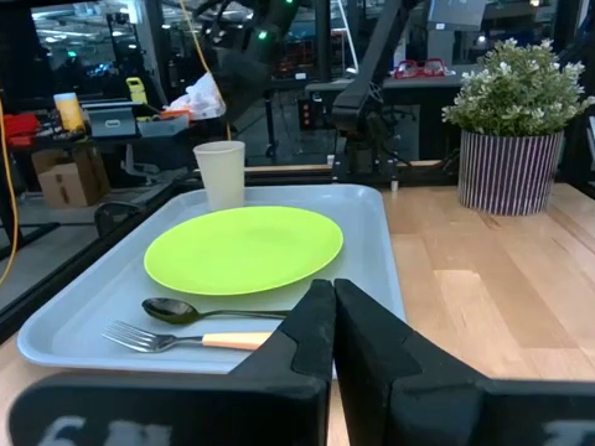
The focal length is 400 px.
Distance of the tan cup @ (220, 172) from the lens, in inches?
25 in

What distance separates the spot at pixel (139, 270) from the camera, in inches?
20 in

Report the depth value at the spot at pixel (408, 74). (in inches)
46 in

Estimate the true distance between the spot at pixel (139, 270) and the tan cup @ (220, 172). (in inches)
8 in

